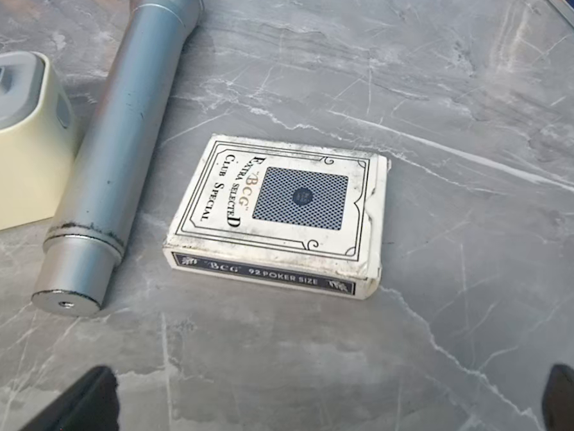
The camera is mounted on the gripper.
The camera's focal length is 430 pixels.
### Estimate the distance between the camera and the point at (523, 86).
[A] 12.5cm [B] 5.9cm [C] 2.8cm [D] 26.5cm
D

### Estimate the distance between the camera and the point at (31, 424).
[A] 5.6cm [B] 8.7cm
B

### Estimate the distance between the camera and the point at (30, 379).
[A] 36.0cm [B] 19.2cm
B

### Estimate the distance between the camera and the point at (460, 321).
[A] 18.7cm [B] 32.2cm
A

